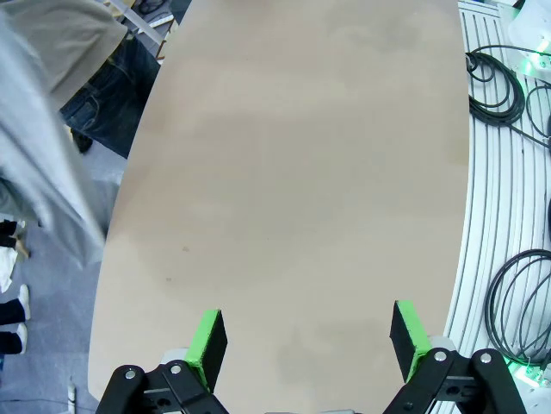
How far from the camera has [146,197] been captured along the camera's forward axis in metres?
0.524

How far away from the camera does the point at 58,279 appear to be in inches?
65.61

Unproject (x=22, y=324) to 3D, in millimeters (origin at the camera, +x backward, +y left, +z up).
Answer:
(-1704, 1941, -879)

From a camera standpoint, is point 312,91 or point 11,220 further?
point 11,220

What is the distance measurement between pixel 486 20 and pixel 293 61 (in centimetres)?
54.0

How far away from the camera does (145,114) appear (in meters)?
0.569

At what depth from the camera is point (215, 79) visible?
53.5 centimetres

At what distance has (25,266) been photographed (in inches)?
71.18

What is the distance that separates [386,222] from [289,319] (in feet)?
0.627

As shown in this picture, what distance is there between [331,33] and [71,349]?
2.118 meters

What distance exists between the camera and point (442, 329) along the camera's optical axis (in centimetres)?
35.6

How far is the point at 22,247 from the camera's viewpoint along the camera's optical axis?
1740 millimetres

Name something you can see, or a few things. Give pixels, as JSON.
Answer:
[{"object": "light grey jersey training pants", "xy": [34, 172]}]

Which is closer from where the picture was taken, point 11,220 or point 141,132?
point 141,132

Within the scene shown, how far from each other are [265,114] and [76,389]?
82.09 inches

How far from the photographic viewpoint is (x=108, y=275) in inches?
20.44

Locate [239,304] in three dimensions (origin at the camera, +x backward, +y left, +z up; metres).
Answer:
(-0.442, 0.052, -0.139)

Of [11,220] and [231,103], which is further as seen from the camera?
[11,220]
